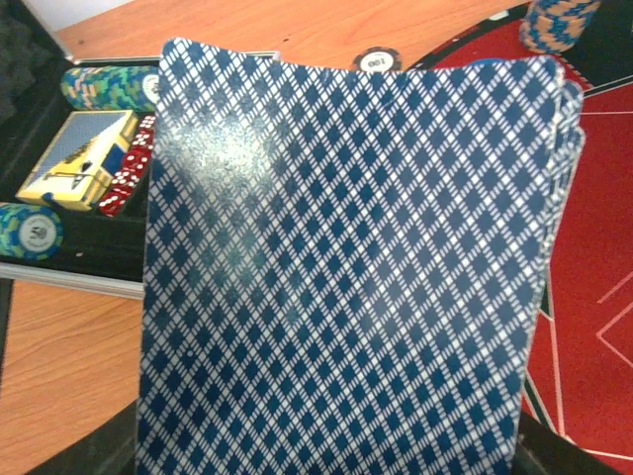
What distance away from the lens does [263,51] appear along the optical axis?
1.069 ft

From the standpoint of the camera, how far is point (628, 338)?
19.2 cm

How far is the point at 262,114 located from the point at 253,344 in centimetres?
3.5

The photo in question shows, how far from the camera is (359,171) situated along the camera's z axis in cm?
5.8

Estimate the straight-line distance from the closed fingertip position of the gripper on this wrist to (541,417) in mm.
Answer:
150

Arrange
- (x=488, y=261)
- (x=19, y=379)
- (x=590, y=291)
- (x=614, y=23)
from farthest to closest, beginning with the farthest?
(x=614, y=23) > (x=19, y=379) > (x=590, y=291) > (x=488, y=261)

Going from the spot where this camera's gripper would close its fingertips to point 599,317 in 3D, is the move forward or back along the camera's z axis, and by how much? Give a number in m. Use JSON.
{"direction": "forward", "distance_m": 0.104}

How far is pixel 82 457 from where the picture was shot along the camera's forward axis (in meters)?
0.055

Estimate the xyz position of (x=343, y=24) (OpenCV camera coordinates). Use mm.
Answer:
(28, -197, 354)

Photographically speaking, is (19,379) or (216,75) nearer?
(216,75)

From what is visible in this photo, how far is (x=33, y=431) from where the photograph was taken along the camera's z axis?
0.781ft

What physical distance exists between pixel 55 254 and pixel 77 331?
66 millimetres

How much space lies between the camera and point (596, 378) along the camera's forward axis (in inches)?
7.39

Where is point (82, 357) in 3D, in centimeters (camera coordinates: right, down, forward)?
(-15.3, 7.9, 25.5)

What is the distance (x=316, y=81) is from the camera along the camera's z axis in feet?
0.187

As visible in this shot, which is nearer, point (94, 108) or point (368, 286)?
point (368, 286)

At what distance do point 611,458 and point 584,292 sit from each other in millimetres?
78

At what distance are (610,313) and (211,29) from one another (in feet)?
1.353

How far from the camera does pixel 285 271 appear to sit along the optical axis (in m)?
0.059

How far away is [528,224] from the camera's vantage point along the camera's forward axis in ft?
0.177

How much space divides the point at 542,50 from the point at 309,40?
0.192 metres

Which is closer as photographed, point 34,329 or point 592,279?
point 592,279

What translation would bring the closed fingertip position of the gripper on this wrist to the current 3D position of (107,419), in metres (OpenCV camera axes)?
(-0.126, 0.074, 0.137)

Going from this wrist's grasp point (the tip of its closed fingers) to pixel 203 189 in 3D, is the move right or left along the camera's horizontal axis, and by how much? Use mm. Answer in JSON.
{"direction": "left", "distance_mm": 18}

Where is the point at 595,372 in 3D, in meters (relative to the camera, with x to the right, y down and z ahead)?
(0.139, 0.066, 0.189)

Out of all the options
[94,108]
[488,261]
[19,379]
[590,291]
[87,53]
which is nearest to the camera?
[488,261]

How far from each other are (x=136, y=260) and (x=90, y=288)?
3.6cm
